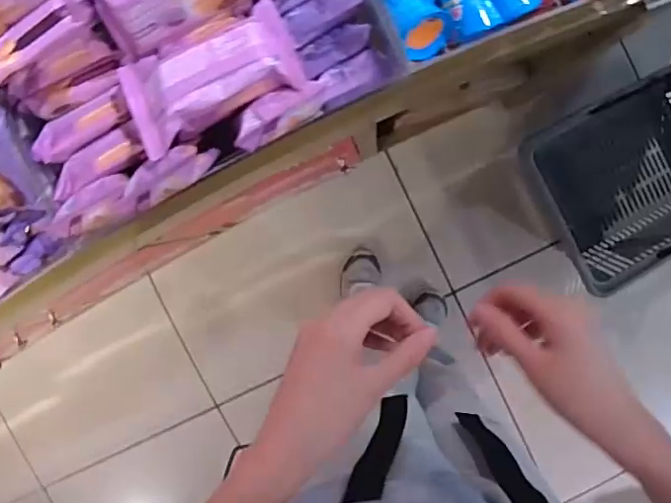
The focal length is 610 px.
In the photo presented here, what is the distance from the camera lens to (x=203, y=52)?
416mm

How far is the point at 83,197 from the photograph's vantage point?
452mm

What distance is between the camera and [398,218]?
1332 millimetres

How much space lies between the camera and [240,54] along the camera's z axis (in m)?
0.41

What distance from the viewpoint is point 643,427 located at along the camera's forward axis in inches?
11.95

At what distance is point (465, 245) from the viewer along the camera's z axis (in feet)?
4.30

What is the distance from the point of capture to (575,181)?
133.0 centimetres

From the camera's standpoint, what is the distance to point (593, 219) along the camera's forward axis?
4.379 ft

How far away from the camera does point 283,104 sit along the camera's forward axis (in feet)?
1.42
